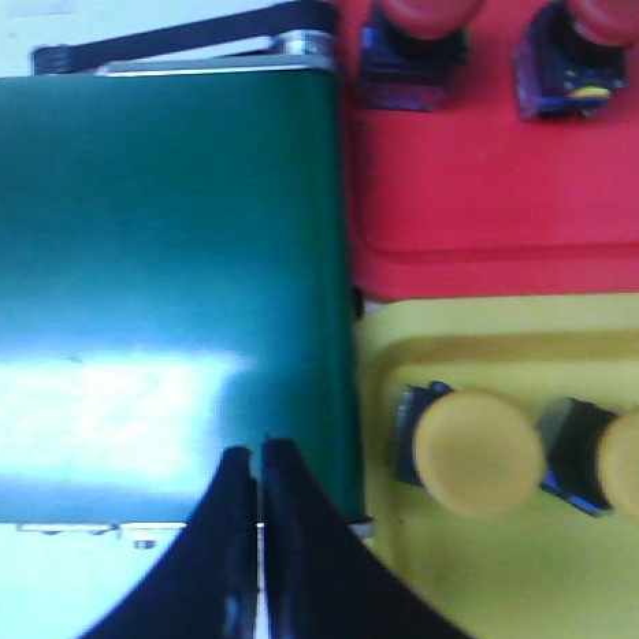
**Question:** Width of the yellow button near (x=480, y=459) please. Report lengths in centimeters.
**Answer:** 3.7 cm.

